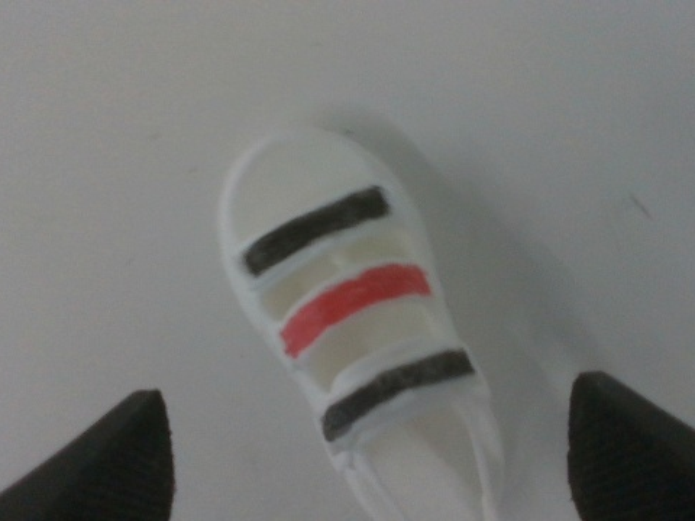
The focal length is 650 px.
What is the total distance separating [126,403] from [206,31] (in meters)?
0.122

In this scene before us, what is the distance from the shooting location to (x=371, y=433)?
160 millimetres

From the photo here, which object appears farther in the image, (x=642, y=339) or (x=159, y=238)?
(x=642, y=339)

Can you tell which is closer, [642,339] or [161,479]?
[161,479]

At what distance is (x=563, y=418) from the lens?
218 millimetres

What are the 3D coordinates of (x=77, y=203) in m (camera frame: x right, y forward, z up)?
(-0.078, 0.191, 0.017)

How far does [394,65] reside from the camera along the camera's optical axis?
20.0cm

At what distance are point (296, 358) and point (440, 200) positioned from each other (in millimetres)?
70

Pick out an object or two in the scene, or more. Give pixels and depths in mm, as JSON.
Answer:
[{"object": "shoe", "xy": [356, 333], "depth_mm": 166}]

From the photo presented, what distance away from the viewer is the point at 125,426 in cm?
10.0

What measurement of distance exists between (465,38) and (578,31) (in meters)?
0.037

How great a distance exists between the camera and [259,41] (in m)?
0.194

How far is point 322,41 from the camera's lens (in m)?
0.196

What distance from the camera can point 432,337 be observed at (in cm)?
16.5

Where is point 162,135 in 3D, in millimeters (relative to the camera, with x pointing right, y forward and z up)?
(-54, 192, 37)

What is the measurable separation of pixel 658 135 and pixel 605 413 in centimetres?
14.3

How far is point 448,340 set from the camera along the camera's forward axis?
0.543 feet

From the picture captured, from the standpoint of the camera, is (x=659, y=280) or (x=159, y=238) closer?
(x=159, y=238)
